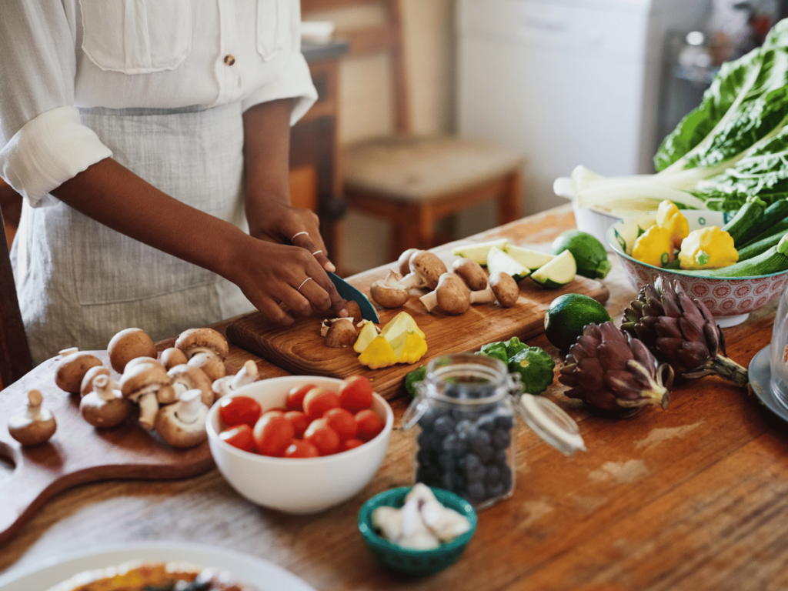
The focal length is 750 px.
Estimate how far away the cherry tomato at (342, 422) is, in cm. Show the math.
Edge pixels: (331, 408), (354, 438)
Real size ≈ 4.1 cm
Size in the image = √((354 − 331)² + (438 − 408)²) = 38 px
Distance = focal length × real size / size in the image = 750 × 4.1 / 38 = 80.9 cm
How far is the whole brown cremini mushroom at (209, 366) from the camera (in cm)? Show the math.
Edge pixels: (194, 354), (224, 376)
Real size ≈ 4.9 cm
Size in the image = √((224 − 194)² + (376 − 354)²) = 37 px
Distance = focal length × real size / size in the image = 750 × 4.9 / 37 = 99.3 cm
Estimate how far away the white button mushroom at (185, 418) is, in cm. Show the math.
Edge pixels: (186, 390), (186, 447)
Real size ≈ 6.9 cm
Size in the image = 447 − 390 = 57 px
Distance = focal length × real size / size in the image = 750 × 6.9 / 57 = 90.8 cm
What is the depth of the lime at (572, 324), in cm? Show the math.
Edge pixels: (548, 340), (598, 302)
Real size ≈ 9.5 cm
Size in the image = √((598 − 548)² + (340 − 302)²) = 63 px
Distance = focal length × real size / size in the image = 750 × 9.5 / 63 = 113.1 cm
